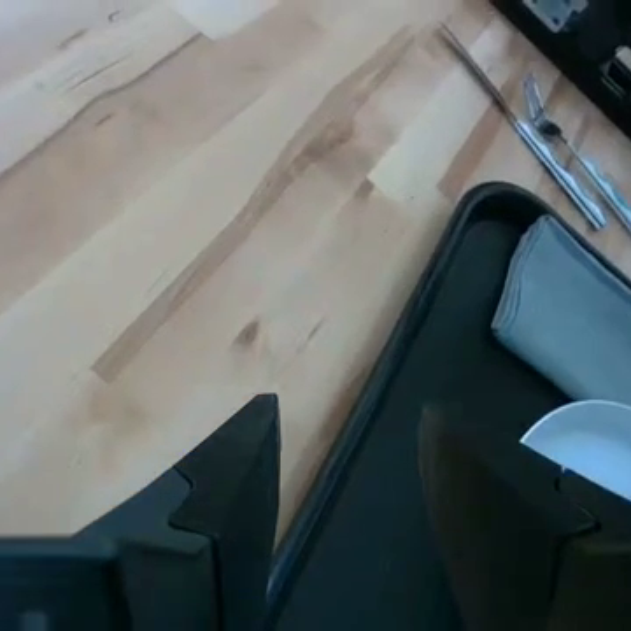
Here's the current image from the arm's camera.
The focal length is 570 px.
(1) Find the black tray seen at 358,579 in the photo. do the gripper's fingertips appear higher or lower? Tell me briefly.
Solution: The gripper's fingertips are higher in the photo.
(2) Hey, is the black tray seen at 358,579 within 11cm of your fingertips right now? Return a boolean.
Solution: false
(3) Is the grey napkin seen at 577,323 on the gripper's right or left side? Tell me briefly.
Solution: The grey napkin? right.
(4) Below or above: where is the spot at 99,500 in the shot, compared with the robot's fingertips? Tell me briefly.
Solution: In the shot, the spot at 99,500 is below the robot's fingertips.
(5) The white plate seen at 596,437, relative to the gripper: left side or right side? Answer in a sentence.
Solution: The answer is right.
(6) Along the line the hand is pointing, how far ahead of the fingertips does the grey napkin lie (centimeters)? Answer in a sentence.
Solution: The grey napkin is 29.4cm ahead.
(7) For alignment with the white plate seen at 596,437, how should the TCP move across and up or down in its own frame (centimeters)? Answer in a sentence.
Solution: Go 18.4cm right and 14.2cm down.
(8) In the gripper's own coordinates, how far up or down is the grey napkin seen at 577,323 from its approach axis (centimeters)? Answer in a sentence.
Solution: Shift 8.7cm down.
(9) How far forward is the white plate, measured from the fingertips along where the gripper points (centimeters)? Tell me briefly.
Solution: About 22.6cm along the axis.
